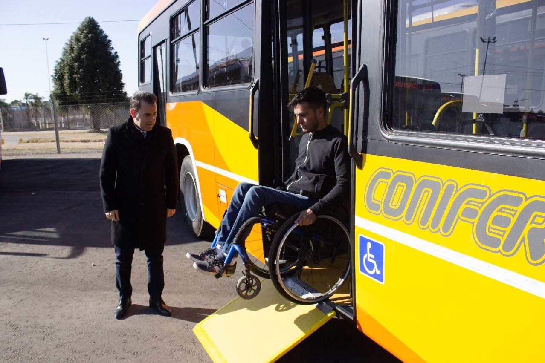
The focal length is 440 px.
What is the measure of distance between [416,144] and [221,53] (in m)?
2.65

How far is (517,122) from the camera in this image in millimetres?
1823

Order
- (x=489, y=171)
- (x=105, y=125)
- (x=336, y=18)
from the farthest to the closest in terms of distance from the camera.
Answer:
(x=105, y=125), (x=336, y=18), (x=489, y=171)

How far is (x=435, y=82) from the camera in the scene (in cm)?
211

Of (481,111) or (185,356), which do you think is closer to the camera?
(481,111)

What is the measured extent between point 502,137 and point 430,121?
0.39 metres

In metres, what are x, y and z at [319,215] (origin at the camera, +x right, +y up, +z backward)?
(0.31, -0.23, -2.91)

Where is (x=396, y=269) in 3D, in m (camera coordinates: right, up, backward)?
(0.63, -0.45, -2.26)

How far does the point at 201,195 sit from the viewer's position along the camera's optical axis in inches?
205

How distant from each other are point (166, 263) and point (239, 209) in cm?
211

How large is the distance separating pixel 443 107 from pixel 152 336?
105 inches

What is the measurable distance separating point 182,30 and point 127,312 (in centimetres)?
331

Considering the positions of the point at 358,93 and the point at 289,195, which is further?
the point at 289,195

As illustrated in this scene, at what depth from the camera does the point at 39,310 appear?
388cm

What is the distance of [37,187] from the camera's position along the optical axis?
381 inches

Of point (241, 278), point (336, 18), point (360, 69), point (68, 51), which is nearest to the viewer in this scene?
point (360, 69)

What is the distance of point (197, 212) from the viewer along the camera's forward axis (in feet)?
18.6

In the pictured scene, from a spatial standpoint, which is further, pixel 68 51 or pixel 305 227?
pixel 68 51

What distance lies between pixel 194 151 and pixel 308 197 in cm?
244

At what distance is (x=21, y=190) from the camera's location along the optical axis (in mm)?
9375

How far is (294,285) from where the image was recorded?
10.7 feet

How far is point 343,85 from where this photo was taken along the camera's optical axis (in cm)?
406

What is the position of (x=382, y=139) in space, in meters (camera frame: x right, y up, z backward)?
(0.58, 0.22, -2.32)
